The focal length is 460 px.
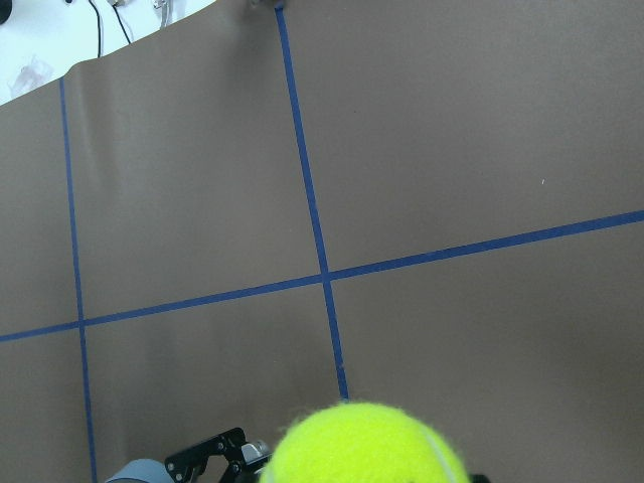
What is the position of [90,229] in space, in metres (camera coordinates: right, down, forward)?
(-0.351, -0.015, 0.701)

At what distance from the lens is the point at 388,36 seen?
54.2cm

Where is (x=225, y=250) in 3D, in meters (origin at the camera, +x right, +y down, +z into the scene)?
(-0.126, 0.013, 0.606)

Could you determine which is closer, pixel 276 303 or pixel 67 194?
pixel 276 303

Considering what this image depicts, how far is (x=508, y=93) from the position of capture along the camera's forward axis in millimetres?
487

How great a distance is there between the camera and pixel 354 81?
55.4cm

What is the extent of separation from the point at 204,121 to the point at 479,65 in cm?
35.7

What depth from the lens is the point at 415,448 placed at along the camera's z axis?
13.2cm

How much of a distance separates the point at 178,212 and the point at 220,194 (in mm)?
72

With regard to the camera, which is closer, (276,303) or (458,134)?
(458,134)

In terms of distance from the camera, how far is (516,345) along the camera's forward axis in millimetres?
466

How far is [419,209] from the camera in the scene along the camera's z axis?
0.513m

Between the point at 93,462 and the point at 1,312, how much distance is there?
0.984 feet

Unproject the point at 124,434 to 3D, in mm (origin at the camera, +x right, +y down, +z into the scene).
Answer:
(-277, 272, 649)

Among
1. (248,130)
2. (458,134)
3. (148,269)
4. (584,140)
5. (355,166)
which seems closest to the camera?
(584,140)

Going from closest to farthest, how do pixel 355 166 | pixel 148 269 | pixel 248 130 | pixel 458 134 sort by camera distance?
pixel 458 134 < pixel 355 166 < pixel 248 130 < pixel 148 269

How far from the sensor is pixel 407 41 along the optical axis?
1.750 ft

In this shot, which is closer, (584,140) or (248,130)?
(584,140)

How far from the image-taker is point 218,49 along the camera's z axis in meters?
0.634

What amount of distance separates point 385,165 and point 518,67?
170mm

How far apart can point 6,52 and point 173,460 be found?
996 millimetres

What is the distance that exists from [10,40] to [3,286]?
0.547 metres

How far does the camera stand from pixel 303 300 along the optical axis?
55.9 cm
